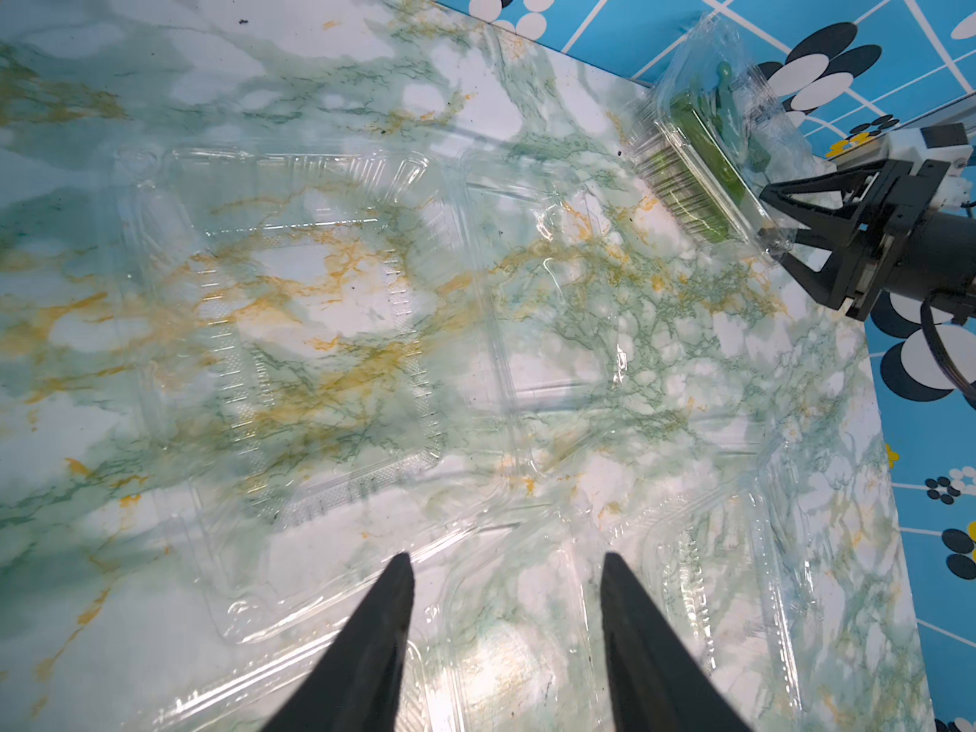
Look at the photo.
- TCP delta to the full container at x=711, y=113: 0.188 m to the right / 0.096 m up / 0.341 m forward.
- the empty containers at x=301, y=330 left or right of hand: Left.
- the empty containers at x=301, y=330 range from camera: 0.212 m.
